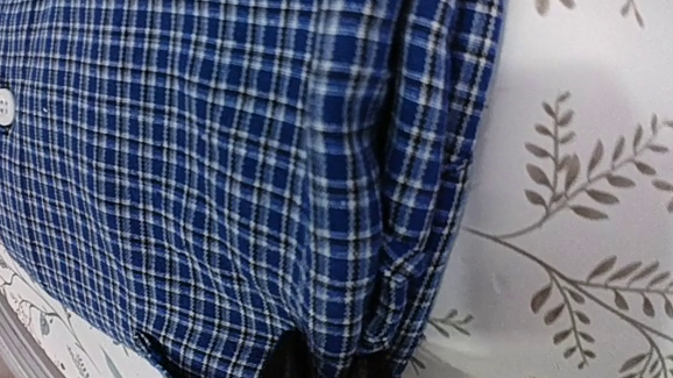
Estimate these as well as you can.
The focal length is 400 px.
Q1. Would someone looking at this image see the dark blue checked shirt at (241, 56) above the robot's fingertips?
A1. yes

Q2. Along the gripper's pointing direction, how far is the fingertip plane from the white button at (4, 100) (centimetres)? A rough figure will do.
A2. 4

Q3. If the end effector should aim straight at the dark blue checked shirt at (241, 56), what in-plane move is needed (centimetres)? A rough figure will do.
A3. left: 2; up: 7

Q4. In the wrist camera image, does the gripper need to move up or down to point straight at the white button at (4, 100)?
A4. up

